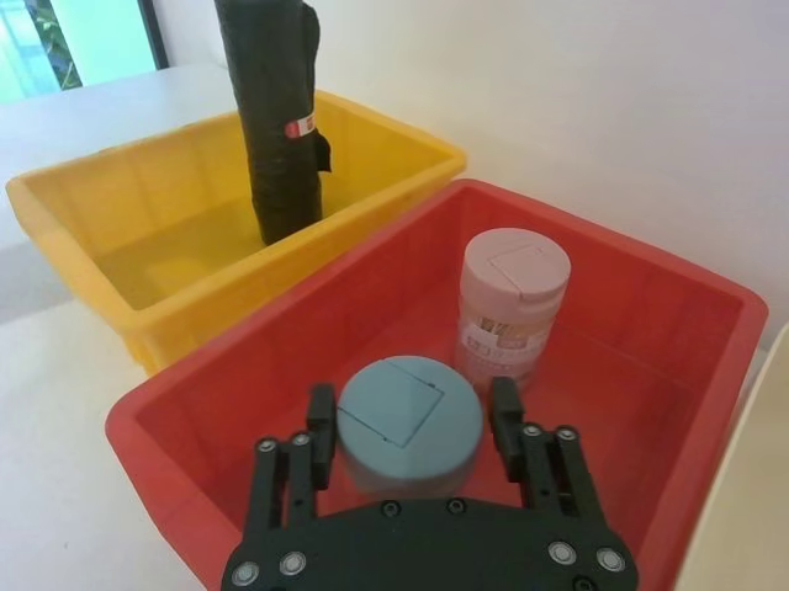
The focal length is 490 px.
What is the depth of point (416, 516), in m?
0.112
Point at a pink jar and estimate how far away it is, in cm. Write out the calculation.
Pixel: (512, 302)
Opposite edges: (459, 304), (558, 309)
Size in pixels = √((558 − 459)² + (309 − 304)²) = 99 px
Actual size ≈ 4.6 cm
Distance from the camera = focal length × actual size ÷ size in pixels = 490 × 4.6 ÷ 99 = 22.8 cm
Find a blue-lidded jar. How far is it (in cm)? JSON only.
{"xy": [409, 425], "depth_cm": 16.0}
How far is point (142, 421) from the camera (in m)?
0.183
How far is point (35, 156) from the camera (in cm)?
48.4
